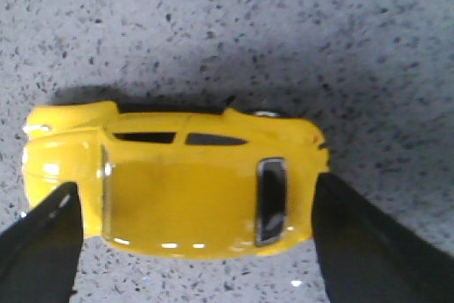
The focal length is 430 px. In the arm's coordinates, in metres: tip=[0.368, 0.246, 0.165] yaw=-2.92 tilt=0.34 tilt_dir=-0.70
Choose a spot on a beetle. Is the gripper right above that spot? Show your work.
Beetle: at (181, 186)
Going straight down, the gripper lands at: (210, 201)
Gap right in the picture ≈ -0.008 m
Gap up in the picture ≈ 0.004 m
Picture right, in the arm's axes = (cos(yaw), sin(yaw)) = (cos(-2.92), sin(-2.92)) = (-0.976, -0.220)
Picture up, in the arm's axes = (-sin(yaw), cos(yaw)) = (0.220, -0.976)
Move = gap right × picture right + gap up × picture up = -0.008 × (-0.976, -0.220) + 0.004 × (0.220, -0.976) = (0.009, -0.002) m
New position = tip + move = (0.368, 0.246) + (0.009, -0.002) = (0.377, 0.244) m
Length of the move = √(0.009² + (-0.002)²) = 0.009 m
Lined up (within 0.02 m)? 0.009 < 0.02, so yes
